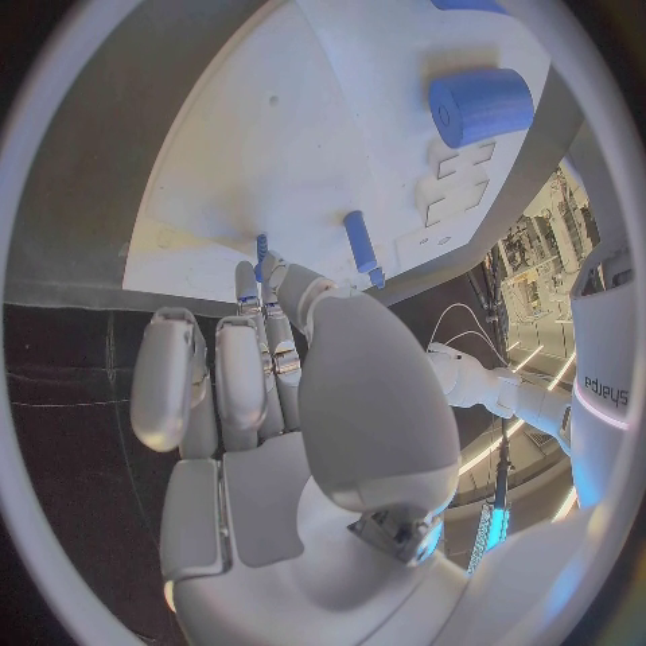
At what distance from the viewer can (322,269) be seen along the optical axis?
0.753 feet

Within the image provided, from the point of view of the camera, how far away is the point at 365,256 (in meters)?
0.124

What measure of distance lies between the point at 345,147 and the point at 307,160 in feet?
0.077

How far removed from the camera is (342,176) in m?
0.106

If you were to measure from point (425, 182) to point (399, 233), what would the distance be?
0.072m

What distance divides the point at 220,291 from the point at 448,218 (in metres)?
0.298

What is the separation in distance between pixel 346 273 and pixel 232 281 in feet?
0.531

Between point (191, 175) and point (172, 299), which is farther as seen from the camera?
point (172, 299)

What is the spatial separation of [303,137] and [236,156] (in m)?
0.034

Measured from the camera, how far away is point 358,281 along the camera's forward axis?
32.1cm

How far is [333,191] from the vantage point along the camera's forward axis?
0.116 meters

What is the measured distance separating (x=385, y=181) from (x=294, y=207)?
73mm

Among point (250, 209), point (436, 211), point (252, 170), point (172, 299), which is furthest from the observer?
point (172, 299)

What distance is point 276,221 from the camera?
0.127m

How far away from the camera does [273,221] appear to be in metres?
0.126

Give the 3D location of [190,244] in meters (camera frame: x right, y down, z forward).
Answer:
(-0.101, -0.050, 0.120)

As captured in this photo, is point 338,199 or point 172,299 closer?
point 338,199

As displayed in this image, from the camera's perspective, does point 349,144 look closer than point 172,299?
Yes

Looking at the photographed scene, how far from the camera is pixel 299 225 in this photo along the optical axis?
0.457 ft

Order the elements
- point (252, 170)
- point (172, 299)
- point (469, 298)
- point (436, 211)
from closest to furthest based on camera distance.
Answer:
point (252, 170) < point (436, 211) < point (172, 299) < point (469, 298)

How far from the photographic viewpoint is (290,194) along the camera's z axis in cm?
10.7

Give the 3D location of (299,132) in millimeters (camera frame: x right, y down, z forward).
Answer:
(-8, -75, 70)

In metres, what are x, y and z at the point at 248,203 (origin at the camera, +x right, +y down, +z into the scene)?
(-0.043, -0.060, 0.102)
